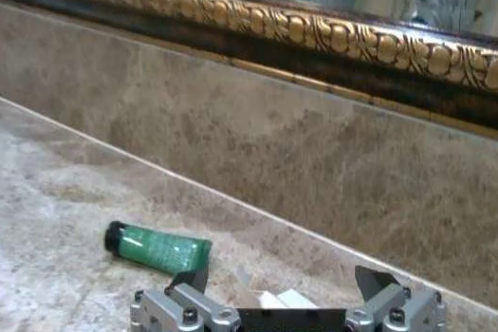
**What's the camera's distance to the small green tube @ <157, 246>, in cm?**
29.5 centimeters, roughly.

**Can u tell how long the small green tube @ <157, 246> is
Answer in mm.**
I make the small green tube @ <157, 246> about 102 millimeters.

